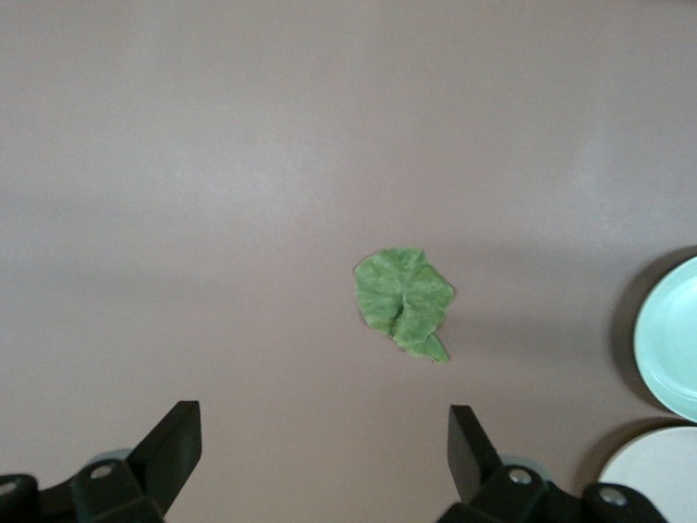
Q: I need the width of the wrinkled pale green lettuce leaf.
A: Approximately 103 millimeters.
